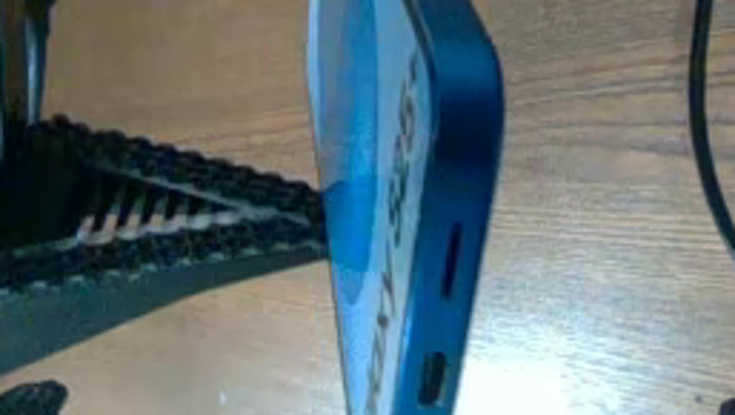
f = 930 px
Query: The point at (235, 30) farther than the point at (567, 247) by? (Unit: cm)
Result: roughly 13.5 cm
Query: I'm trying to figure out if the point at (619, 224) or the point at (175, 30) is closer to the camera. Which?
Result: the point at (619, 224)
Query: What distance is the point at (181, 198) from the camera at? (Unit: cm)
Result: roughly 20.0 cm
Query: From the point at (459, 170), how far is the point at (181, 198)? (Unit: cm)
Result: roughly 11.8 cm
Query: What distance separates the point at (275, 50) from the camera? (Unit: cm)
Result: roughly 43.5 cm
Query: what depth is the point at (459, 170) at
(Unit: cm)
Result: roughly 9.2 cm
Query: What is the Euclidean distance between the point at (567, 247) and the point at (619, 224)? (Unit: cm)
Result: roughly 2.4 cm
